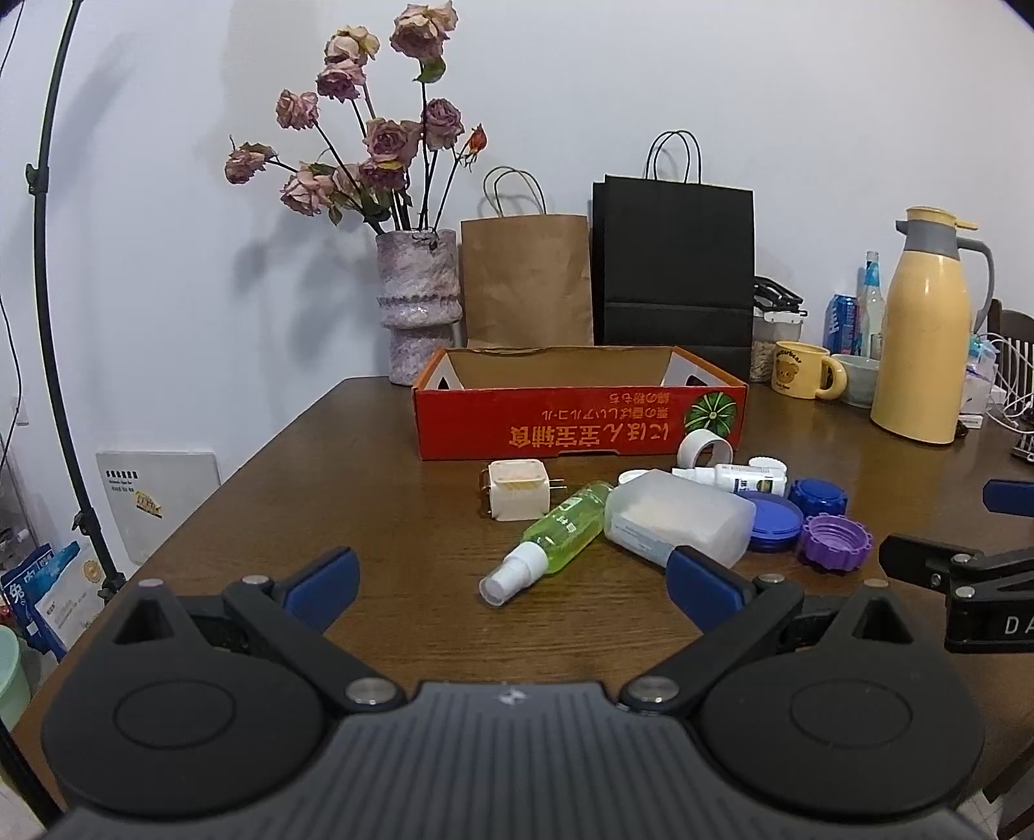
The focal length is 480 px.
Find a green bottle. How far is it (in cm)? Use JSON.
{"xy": [550, 543], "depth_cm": 27.8}
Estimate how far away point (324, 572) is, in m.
0.116
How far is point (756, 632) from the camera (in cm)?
7.2
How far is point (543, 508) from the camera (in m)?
0.350
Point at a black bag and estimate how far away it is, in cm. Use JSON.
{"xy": [673, 249], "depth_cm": 67.6}
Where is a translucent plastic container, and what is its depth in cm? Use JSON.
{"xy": [658, 512], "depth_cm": 28.5}
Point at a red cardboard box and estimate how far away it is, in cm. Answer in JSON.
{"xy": [550, 400], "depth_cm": 43.9}
